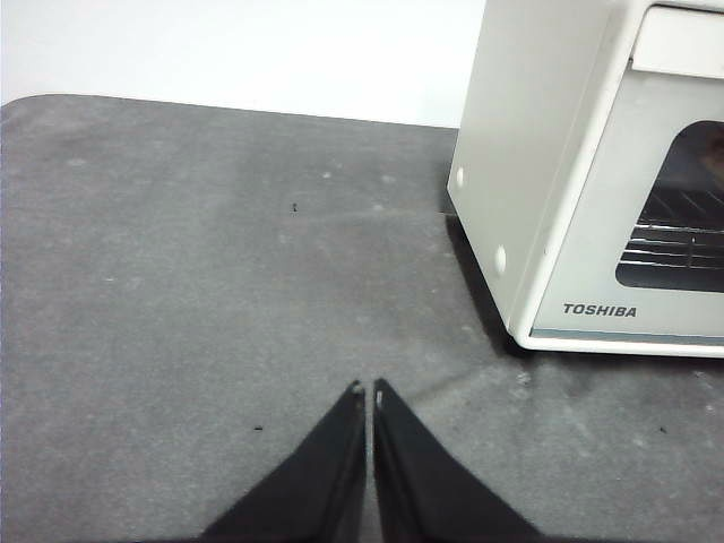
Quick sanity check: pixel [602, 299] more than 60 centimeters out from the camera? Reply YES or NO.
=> NO
